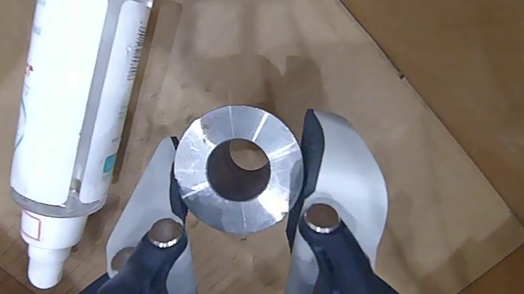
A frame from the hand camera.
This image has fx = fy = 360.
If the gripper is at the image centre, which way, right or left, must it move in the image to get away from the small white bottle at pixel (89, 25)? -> Right
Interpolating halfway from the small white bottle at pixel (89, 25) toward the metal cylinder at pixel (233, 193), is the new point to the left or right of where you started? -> Right
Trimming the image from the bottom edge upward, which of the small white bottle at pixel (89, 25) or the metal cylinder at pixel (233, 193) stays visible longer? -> The small white bottle
